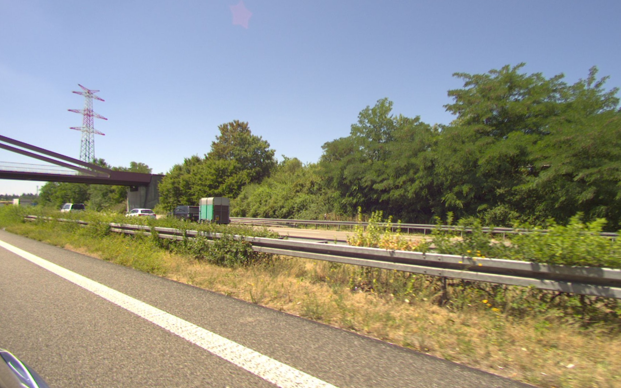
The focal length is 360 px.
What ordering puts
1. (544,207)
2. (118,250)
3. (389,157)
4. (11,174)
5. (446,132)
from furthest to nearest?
(11,174) > (389,157) > (446,132) > (544,207) > (118,250)

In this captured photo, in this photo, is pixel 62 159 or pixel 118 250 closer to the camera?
pixel 118 250

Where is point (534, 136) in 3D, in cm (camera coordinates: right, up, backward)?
(1514, 381, -2417)

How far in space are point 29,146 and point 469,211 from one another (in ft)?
196

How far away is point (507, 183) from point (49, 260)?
24.3 m

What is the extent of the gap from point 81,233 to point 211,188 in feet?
122

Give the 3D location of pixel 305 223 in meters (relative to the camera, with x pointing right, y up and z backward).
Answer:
(-0.39, -2.62, -33.63)

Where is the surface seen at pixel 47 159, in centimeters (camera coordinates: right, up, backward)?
(-4310, 556, -6093)

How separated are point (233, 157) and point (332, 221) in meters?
30.4

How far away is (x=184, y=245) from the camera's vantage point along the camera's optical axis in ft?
32.5

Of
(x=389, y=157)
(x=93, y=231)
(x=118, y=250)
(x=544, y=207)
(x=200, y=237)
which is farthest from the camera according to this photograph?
(x=389, y=157)

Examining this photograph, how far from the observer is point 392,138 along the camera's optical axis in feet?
106

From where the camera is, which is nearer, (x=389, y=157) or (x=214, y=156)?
(x=389, y=157)

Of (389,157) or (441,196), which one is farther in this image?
(389,157)

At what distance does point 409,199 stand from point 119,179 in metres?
52.3

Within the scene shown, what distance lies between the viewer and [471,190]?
25.1 meters

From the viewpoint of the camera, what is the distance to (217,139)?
58.6 meters

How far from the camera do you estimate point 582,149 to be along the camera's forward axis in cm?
2119

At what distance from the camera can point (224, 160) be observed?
2089 inches

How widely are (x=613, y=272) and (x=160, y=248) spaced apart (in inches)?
411

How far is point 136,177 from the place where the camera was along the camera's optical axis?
2533 inches

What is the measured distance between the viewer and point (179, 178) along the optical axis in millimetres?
55653

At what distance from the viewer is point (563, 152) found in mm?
21319
